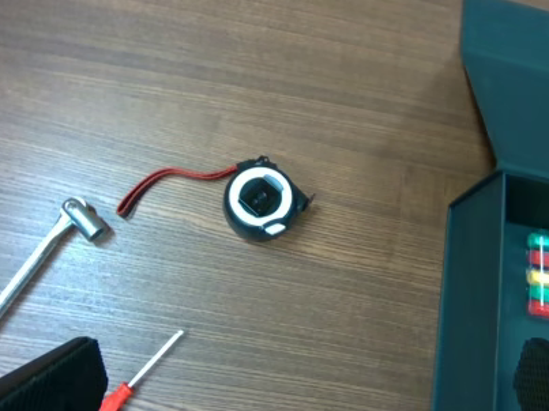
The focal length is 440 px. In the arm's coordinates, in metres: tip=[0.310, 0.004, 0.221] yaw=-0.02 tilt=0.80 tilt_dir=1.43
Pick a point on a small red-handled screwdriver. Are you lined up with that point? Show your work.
Small red-handled screwdriver: at (116, 400)
Going straight down, the gripper lands at: (269, 358)
Error right in the picture ≈ -0.098 m
Error up in the picture ≈ -0.028 m
Picture right, in the arm's axes = (cos(yaw), sin(yaw)) = (cos(-0.02), sin(-0.02)) = (1.000, -0.020)
Picture up, in the arm's axes = (-sin(yaw), cos(yaw)) = (0.020, 1.000)
Move = error right · picture right + error up · picture up = -0.098 · (1.000, -0.020) + (-0.028) · (0.020, 1.000) = (-0.099, -0.026) m
New position = tip + move = (0.310, 0.004) + (-0.099, -0.026) = (0.211, -0.022) m
Length of the move = √((-0.099)² + (-0.026)²) = 0.102 m
Lined up (within 0.02 m)? 0.102 ≥ 0.02, so no
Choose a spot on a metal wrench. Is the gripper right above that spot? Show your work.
Metal wrench: at (21, 282)
Going straight down, the gripper lands at: (269, 358)
Error right in the picture ≈ -0.177 m
Error up in the picture ≈ 0.047 m
Picture right, in the arm's axes = (cos(yaw), sin(yaw)) = (cos(-0.02), sin(-0.02)) = (1.000, -0.020)
Picture up, in the arm's axes = (-sin(yaw), cos(yaw)) = (0.020, 1.000)
Move = error right · picture right + error up · picture up = -0.177 · (1.000, -0.020) + 0.047 · (0.020, 1.000) = (-0.176, 0.051) m
New position = tip + move = (0.310, 0.004) + (-0.176, 0.051) = (0.134, 0.055) m
Length of the move = √((-0.176)² + 0.051²) = 0.183 m
Lined up (within 0.02 m)? 0.183 ≥ 0.02, so no
